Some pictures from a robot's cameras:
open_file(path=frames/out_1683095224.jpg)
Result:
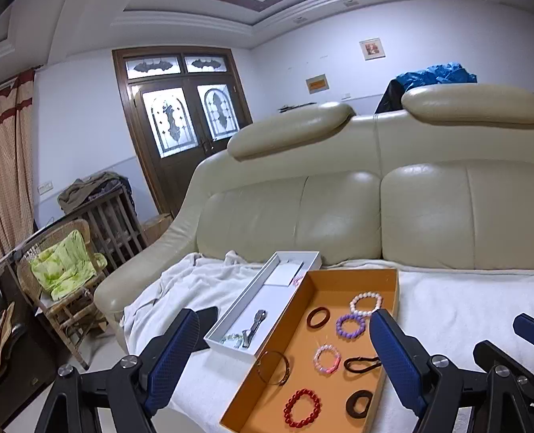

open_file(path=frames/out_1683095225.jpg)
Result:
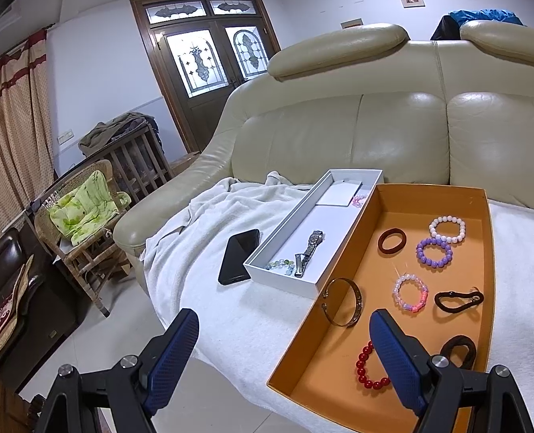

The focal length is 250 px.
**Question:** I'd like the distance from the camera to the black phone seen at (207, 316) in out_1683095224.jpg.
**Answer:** approximately 0.567 m

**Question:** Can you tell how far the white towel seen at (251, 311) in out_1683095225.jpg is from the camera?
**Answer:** approximately 0.357 m

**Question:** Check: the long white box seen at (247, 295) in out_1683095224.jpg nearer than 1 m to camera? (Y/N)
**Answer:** Y

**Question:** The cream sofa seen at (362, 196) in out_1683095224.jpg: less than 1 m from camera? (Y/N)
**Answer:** Y

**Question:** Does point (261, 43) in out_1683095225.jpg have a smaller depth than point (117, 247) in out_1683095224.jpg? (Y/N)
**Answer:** N

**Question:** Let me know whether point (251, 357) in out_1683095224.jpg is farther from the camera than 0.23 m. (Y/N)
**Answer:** Y

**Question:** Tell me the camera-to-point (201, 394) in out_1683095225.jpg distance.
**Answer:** approximately 0.636 m

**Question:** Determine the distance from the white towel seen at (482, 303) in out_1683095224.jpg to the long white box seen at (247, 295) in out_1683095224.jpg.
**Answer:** approximately 0.531 m

